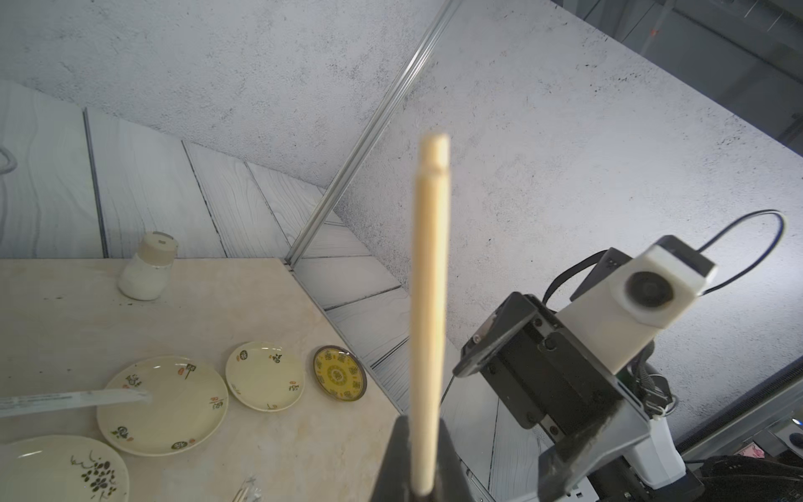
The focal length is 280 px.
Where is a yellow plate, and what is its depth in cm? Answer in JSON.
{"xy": [338, 370], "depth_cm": 69.4}
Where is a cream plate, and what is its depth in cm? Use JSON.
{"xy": [154, 429], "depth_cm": 38.8}
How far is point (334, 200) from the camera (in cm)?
85.6
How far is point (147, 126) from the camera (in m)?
0.458
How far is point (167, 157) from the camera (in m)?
0.505
